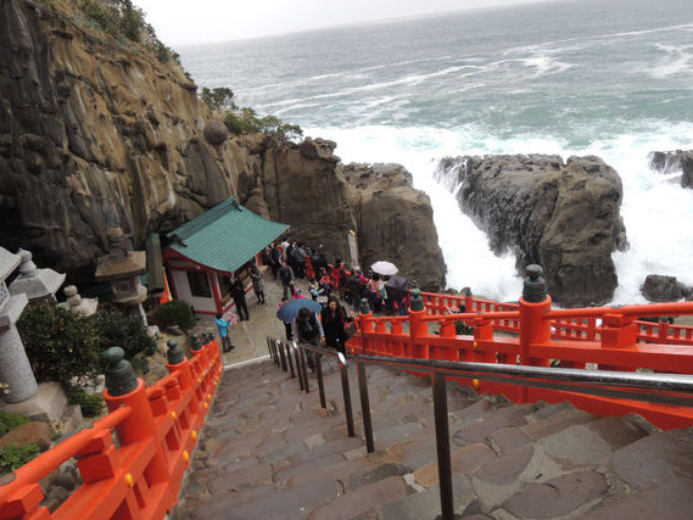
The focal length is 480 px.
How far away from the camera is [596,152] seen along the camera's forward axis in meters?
36.1

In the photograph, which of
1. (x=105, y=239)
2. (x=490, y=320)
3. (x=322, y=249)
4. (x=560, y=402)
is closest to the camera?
(x=560, y=402)

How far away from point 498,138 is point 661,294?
24.5 meters

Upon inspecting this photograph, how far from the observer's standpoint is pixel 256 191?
21472 mm

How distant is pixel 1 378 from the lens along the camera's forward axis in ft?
21.8

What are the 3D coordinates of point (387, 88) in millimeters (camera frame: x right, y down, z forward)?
(5881, -24333, 68132)

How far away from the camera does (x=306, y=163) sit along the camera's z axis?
22.4 meters

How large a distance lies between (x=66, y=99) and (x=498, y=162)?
23.9 meters

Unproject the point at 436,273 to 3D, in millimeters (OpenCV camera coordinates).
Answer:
(4386, 644, 23495)

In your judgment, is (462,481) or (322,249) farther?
(322,249)

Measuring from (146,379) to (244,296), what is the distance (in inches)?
212

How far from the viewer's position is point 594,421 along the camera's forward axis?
3338 mm

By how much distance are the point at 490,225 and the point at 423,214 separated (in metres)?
6.01

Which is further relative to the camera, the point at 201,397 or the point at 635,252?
the point at 635,252

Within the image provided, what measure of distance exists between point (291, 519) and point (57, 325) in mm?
6295

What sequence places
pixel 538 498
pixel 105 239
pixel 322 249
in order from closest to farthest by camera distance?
pixel 538 498
pixel 105 239
pixel 322 249

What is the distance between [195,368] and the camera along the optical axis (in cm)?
703

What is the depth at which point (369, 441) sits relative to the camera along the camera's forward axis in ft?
12.7

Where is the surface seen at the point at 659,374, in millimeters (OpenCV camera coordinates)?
(1022, 373, 1574)

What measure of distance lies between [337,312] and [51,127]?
26.7 feet

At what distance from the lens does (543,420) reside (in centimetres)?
361

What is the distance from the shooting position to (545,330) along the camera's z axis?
4.49 metres

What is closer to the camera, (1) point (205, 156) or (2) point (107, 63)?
(2) point (107, 63)
